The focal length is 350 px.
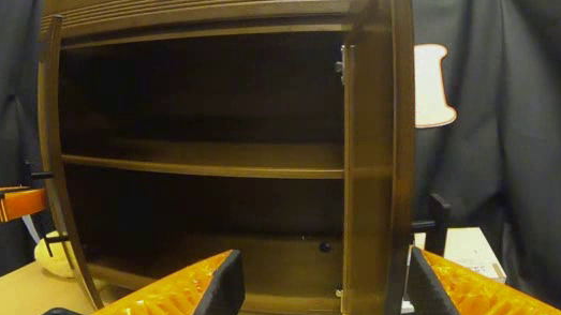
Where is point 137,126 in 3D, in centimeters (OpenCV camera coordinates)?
(-38.2, -8.0, 86.0)

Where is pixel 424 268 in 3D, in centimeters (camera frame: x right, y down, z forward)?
(5.7, 5.4, 12.7)

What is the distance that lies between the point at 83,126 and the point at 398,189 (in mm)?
691

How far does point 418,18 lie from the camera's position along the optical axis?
109.3cm

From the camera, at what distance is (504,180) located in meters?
1.020

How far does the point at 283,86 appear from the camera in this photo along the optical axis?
0.797 m

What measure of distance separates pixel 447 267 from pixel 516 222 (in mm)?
1075

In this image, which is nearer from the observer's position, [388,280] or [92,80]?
[388,280]

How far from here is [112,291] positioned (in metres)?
0.647

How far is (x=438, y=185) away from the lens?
3.777 feet

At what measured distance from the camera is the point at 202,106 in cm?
83.6

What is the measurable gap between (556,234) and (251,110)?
36.11 inches

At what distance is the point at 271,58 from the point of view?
2.566ft

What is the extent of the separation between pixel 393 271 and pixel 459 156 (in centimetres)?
111.7

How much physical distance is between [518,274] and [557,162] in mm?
451

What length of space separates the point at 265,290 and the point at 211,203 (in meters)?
0.388

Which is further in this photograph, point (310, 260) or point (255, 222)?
point (255, 222)

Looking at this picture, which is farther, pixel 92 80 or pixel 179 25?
pixel 92 80

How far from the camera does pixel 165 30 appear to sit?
1.495 feet

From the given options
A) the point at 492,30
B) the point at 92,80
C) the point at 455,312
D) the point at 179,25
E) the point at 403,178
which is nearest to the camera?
the point at 455,312

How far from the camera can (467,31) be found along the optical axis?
1068 millimetres

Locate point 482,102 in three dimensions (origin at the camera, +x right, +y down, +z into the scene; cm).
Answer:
(72.9, -21.1, 107.7)

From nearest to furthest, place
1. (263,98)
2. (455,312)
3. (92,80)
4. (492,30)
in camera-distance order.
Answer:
(455,312), (92,80), (263,98), (492,30)
